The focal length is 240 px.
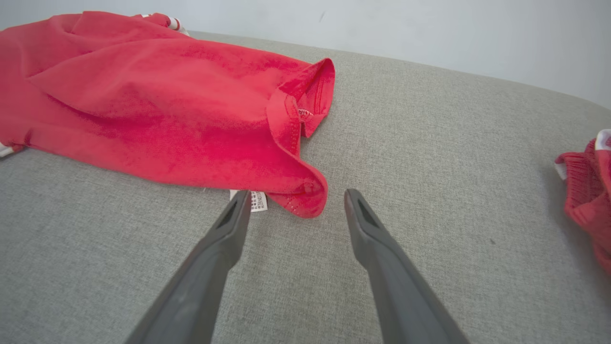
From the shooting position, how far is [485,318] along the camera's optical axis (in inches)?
4.99

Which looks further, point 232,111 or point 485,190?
point 485,190

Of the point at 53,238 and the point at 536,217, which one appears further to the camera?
the point at 536,217

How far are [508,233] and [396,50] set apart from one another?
1.284 feet

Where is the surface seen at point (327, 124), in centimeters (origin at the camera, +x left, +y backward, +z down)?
(-2.1, -20.9, -4.1)

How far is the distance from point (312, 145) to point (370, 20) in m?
0.346

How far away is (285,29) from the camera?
17.76 inches

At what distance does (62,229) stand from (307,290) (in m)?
0.166

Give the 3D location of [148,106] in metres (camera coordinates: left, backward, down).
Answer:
(0.111, -0.164, -0.046)

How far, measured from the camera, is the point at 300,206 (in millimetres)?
132

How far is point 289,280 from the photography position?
0.136 metres

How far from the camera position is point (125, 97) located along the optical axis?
0.164 m

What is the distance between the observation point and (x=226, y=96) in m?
0.158

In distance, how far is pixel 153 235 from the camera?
148 millimetres

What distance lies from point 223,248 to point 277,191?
58 mm

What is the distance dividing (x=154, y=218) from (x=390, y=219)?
15.8 cm

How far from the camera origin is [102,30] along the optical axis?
0.699ft

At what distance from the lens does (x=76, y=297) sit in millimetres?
130

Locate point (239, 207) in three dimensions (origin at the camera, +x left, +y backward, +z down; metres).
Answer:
(0.026, -0.094, 0.015)

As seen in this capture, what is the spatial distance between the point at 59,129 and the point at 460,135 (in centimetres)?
34.0

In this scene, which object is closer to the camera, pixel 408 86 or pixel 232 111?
pixel 232 111

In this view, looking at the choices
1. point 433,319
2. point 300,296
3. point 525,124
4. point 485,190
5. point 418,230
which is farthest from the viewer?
point 525,124

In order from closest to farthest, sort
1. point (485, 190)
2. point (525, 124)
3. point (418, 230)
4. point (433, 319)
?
point (433, 319) → point (418, 230) → point (485, 190) → point (525, 124)
